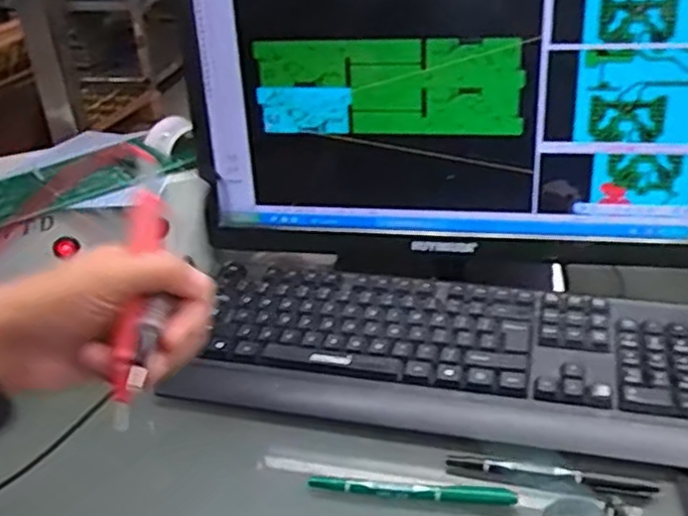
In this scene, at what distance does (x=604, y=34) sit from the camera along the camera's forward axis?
0.552 m

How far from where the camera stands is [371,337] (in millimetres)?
605

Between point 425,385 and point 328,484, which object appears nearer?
point 328,484

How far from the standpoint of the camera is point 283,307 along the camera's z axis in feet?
2.133

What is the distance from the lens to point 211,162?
68.9 centimetres

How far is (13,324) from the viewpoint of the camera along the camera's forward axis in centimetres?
34.6

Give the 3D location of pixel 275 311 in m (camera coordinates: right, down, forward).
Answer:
(-0.060, 0.047, 0.647)

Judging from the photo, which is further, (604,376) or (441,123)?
(441,123)

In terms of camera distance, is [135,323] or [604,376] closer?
[135,323]

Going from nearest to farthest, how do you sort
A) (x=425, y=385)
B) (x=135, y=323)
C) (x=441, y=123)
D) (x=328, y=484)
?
(x=135, y=323) → (x=328, y=484) → (x=425, y=385) → (x=441, y=123)

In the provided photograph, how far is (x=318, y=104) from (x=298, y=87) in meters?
0.023

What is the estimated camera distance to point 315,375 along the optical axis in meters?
0.579

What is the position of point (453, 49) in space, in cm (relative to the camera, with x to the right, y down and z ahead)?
(8.8, -16.9, 59.0)

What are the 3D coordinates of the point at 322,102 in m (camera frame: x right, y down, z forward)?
(-0.019, -0.132, 0.626)

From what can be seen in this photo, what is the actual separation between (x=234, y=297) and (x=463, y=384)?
0.228m

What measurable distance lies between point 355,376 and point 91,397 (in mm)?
195

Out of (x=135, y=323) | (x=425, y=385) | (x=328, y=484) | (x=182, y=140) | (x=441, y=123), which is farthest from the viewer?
(x=182, y=140)

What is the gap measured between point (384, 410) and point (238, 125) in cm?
28.6

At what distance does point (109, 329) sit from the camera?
1.183ft

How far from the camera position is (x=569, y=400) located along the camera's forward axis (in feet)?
1.757

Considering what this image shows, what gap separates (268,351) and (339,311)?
75 mm

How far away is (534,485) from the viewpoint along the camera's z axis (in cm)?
49.2

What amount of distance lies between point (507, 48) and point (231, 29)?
23.5 cm
